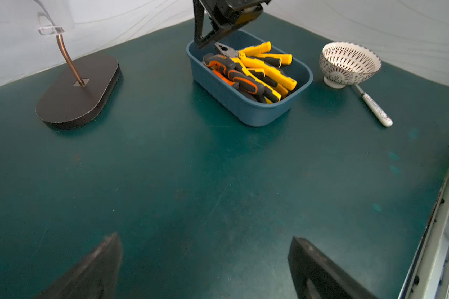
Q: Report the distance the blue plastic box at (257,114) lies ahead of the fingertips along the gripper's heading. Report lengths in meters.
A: about 0.238 meters
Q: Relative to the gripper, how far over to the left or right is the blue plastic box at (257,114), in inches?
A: 3.5 inches right
